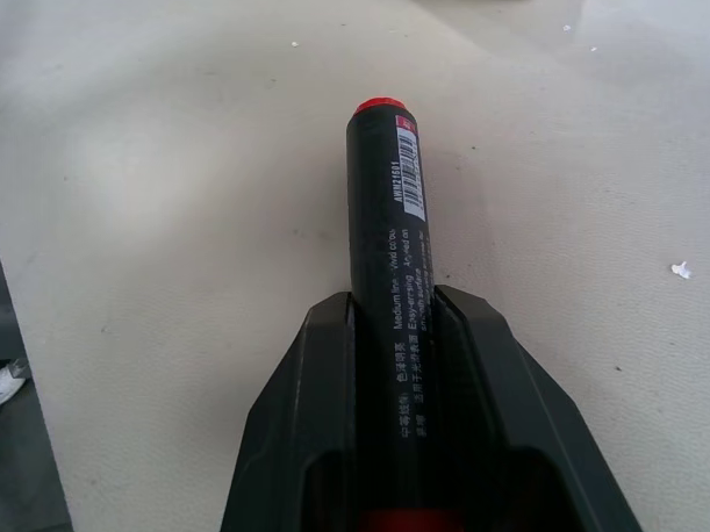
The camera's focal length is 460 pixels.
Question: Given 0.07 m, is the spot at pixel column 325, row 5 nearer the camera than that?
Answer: Nope.

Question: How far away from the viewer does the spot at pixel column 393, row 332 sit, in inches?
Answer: Maybe 3 in.

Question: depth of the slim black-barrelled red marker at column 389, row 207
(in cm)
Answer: The slim black-barrelled red marker at column 389, row 207 sits about 9 cm away.

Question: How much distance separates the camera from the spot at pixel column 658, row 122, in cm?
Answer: Estimated at 13 cm.

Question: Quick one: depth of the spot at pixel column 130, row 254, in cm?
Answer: Roughly 12 cm from the viewpoint.

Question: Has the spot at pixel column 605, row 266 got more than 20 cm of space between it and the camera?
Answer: Nope.

